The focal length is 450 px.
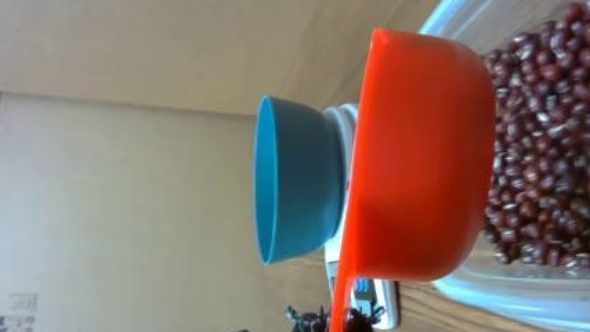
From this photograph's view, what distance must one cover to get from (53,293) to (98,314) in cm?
10.7

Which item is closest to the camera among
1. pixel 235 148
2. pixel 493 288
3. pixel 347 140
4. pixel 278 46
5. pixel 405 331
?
pixel 493 288

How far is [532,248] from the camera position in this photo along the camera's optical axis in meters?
0.162

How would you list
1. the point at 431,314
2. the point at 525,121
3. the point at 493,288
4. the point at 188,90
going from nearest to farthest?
the point at 493,288
the point at 525,121
the point at 431,314
the point at 188,90

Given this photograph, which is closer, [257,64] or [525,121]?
[525,121]

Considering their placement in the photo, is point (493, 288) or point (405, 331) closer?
point (493, 288)

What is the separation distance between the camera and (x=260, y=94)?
3.473ft

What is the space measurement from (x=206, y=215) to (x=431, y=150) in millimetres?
1123

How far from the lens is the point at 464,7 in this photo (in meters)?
0.163

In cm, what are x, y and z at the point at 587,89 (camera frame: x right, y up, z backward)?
(10.0, 2.6, -14.3)

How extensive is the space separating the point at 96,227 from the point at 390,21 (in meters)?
0.923

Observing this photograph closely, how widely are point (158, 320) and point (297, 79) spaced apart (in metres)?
0.689

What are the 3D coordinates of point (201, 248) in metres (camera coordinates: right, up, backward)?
(-0.232, -0.208, -1.161)

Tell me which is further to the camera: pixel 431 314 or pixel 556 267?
pixel 431 314

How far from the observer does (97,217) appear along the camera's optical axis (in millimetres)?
1101

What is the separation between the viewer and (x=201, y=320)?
1.143m

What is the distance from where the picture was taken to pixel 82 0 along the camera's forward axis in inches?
27.22

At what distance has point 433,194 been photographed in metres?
0.086

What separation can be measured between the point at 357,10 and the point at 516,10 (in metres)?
0.367

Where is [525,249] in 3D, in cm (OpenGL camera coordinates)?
(9.0, -3.3, -16.6)

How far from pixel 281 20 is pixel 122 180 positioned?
2.027 feet

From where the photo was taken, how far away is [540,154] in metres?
0.163

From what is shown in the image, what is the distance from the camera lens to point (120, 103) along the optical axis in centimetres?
111.8
